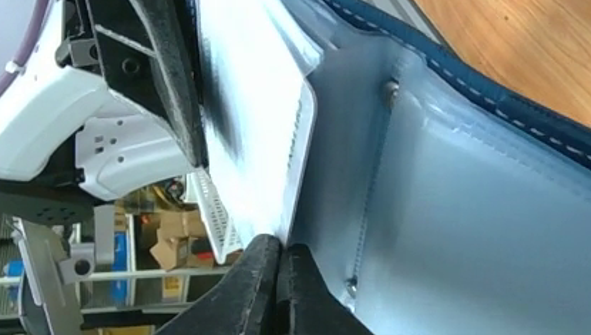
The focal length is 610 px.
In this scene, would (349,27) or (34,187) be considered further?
(34,187)

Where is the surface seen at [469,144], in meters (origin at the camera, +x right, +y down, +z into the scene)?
(0.030, -0.004, 0.104)

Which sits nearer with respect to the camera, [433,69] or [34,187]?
[433,69]

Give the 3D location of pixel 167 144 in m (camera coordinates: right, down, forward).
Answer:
(-0.109, -0.019, 0.524)

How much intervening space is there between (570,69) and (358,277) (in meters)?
0.332

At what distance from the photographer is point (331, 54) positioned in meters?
0.113

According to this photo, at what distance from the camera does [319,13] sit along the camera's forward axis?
0.118 meters

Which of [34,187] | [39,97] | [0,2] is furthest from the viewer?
[0,2]

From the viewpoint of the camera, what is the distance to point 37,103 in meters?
0.417

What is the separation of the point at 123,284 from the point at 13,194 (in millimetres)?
4420

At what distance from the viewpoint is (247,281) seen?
114mm

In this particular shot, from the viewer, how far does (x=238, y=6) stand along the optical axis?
139 mm

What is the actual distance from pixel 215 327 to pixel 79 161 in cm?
48.0

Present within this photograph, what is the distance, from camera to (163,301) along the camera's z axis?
15.936ft

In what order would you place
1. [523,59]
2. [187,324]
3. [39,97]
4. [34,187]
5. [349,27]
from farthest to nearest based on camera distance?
[34,187] > [523,59] > [39,97] > [349,27] > [187,324]

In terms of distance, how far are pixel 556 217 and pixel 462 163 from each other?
0.060 feet

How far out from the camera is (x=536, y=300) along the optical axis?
0.104 meters

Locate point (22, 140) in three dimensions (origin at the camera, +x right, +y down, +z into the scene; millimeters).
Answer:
(-203, -20, 457)

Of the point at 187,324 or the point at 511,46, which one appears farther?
the point at 511,46

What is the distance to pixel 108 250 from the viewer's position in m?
0.951

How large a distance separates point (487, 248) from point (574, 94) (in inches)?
13.47

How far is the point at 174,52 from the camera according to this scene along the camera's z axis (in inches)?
6.63

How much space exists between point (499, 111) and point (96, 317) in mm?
4899
